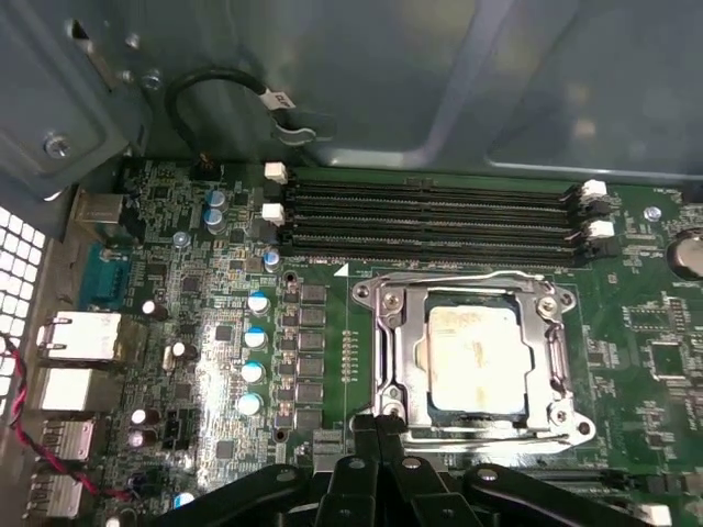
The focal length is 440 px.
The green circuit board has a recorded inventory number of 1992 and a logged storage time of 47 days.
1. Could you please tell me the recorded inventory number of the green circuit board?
The recorded inventory number of the green circuit board is 1992.
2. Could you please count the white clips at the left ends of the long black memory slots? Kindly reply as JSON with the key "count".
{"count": 2}
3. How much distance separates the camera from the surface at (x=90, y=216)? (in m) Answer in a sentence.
Along the camera's viewing axis, the surface at (x=90, y=216) is 0.17 m out.
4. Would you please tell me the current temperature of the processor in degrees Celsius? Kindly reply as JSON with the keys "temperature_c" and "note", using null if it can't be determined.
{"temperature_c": null, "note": "Sorry, the temperature can't be told from the photo."}
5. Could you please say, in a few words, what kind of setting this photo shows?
Inside an open computer case.
